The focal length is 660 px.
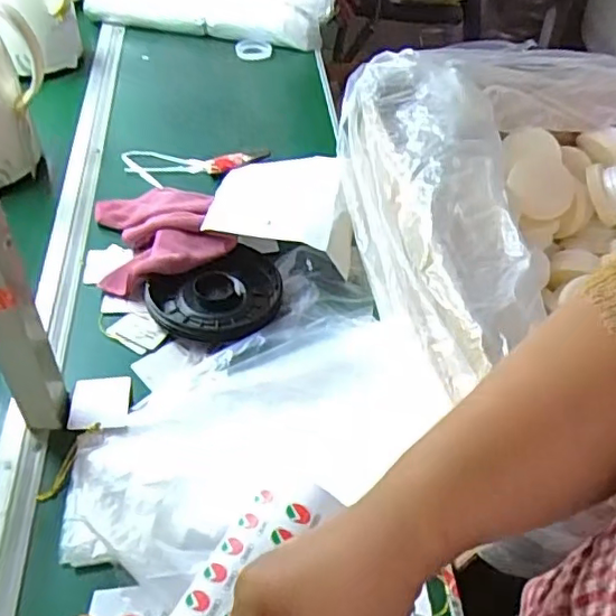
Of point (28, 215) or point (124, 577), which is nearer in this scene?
point (124, 577)

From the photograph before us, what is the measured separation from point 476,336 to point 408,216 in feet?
0.542

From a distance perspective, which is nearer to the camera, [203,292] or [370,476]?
[370,476]

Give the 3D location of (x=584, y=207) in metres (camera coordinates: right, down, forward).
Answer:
(0.385, -0.140, 0.915)

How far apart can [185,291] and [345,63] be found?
1.546 metres

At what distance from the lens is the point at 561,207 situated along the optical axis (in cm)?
89.9

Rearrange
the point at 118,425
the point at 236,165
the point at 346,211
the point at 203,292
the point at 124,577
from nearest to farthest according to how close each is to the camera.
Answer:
the point at 124,577 → the point at 118,425 → the point at 203,292 → the point at 346,211 → the point at 236,165

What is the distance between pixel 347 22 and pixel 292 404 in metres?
1.777

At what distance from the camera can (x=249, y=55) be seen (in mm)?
1144

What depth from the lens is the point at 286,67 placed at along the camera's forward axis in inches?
44.54

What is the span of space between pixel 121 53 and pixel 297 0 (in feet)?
1.048

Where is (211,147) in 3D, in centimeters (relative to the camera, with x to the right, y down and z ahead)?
(-13.7, -22.7, 92.7)

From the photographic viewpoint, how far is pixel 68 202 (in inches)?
33.40

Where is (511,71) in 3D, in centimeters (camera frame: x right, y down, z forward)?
(26.5, -30.9, 85.5)

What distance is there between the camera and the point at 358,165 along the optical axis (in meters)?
0.782

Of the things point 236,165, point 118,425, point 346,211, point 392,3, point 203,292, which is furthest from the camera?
point 392,3

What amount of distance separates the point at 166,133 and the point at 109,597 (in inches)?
24.65

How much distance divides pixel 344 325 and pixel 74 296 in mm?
297

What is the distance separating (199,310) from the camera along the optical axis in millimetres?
696

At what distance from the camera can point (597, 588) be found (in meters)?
0.272

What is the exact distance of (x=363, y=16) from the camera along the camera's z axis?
2.056 meters

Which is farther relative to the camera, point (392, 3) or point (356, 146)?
point (392, 3)

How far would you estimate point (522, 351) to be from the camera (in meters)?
0.318
